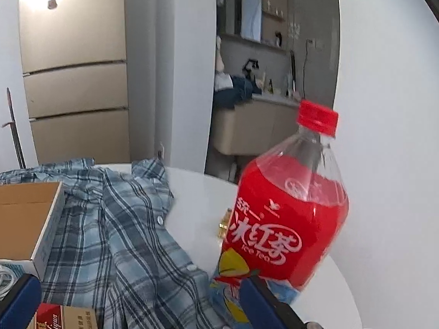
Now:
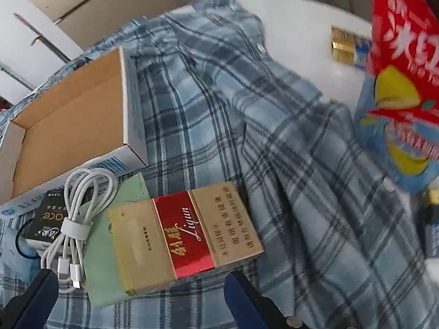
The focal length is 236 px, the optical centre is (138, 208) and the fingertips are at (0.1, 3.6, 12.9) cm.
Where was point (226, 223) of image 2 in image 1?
out of view
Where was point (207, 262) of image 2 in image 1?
out of view
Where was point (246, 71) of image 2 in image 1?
[134, 237]
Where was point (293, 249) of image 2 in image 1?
out of view
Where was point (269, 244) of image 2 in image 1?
out of view
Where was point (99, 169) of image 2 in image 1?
[7, 268]
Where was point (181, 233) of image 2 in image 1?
out of view
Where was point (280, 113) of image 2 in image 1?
[143, 272]
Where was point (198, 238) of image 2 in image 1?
out of view
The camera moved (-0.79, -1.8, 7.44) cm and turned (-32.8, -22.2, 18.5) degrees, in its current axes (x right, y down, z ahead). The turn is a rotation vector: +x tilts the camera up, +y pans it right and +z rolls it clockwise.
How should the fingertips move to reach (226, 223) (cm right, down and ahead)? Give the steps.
In image 1: out of view, so can't triangulate
Depth by eye ~ 14.4 cm
Right of the camera ~ 5.7 cm
Down from the camera ~ 1.0 cm
Offset = (right, down, depth) - fingertips = (5.7, 1.0, 14.4) - (0.1, 3.6, 12.9) = (5.6, -2.6, 1.5) cm
Between the fingers? no
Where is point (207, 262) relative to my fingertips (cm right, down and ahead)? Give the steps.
In image 1: out of view, so can't triangulate
Depth by eye ~ 13.3 cm
Right of the camera ~ 4.1 cm
Down from the camera ~ 3.2 cm
Offset = (right, down, depth) - fingertips = (4.1, 3.2, 13.3) - (0.1, 3.6, 12.9) = (4.0, -0.4, 0.4) cm
Between the fingers? maybe
